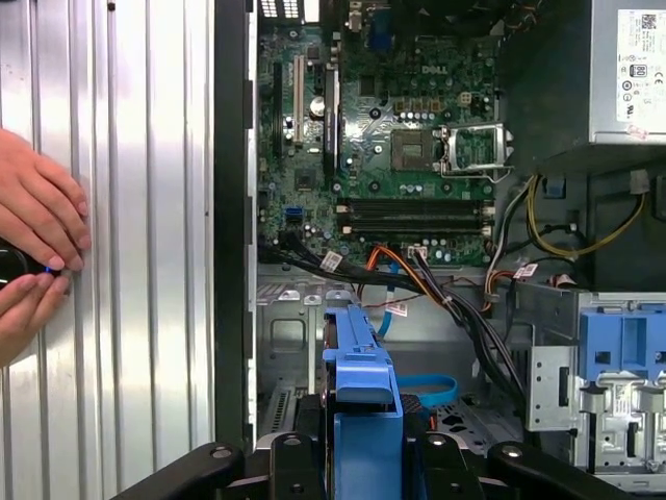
What's the camera's distance to the surface at x=65, y=354? Answer in a sentence.
It's about 440 millimeters away.
Quick one: depth of the surface at x=232, y=216? Answer in a sentence.
It's 267 millimeters away.
Camera-to-cage floor at x=297, y=338 range? Tell me briefly.
Approximately 440 millimeters.
What distance is the surface at x=57, y=450 from the camera at? Tell me briefly.
About 442 millimeters from the camera.
am i right that the surface at x=208, y=263 is further from camera than the surface at x=469, y=307
Reply YES or NO.
YES
What's the range from the camera to the surface at x=402, y=155? Tell me briefly.
Maybe 424 millimeters.
What's the z-distance of the surface at x=660, y=141 from the camera? Tell me briefly.
288 millimeters from the camera.
Give an estimate of the distance between the cage floor at x=297, y=338 and the surface at x=469, y=307. Tell me briefly.
Best guess: 179 millimeters.
